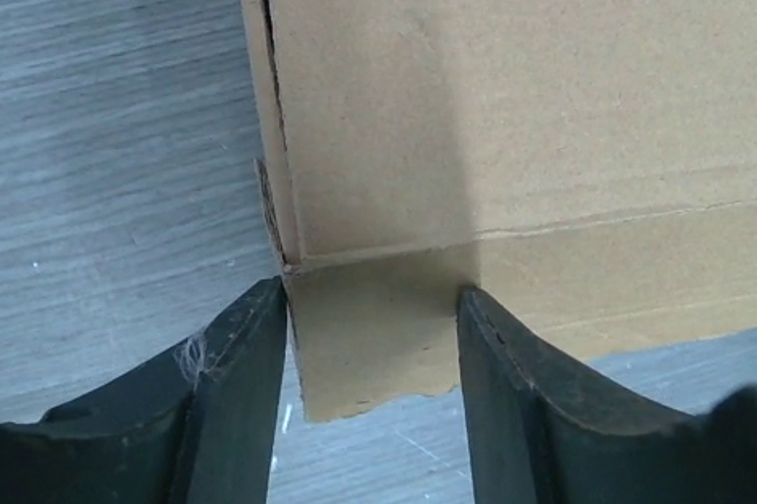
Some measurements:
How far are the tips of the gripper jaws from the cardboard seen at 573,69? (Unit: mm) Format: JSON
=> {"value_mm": 71}
